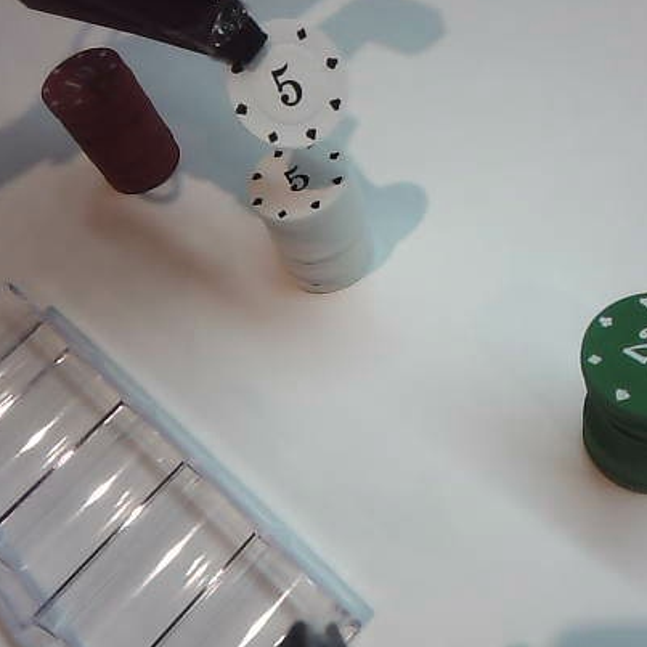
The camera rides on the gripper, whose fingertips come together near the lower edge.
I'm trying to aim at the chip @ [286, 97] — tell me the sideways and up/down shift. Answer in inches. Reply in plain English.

About 1.1 inches left and 0.9 inches up.

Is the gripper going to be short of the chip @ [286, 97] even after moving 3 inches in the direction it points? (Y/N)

Y.

